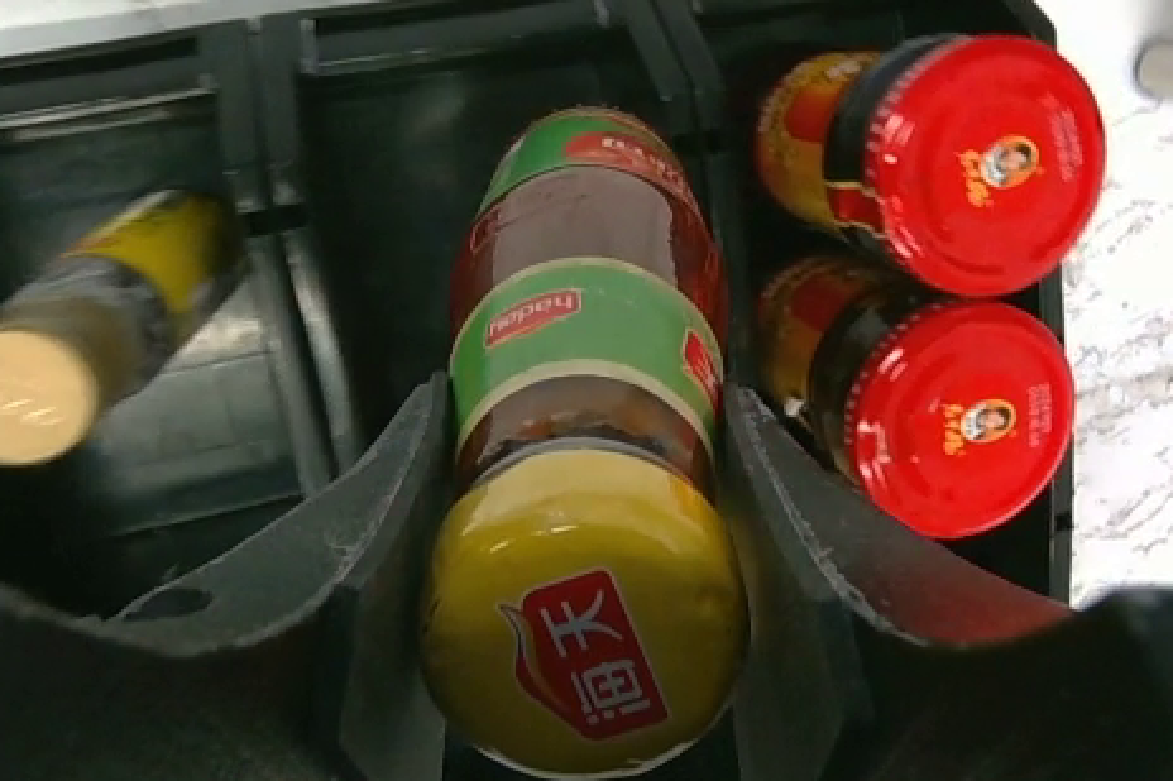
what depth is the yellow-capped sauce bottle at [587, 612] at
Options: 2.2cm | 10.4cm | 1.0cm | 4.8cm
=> 10.4cm
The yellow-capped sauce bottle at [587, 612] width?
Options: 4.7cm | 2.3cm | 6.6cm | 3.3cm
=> 3.3cm
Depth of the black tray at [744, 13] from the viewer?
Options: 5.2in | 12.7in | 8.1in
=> 12.7in
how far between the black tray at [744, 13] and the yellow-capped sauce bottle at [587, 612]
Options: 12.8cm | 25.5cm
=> 25.5cm
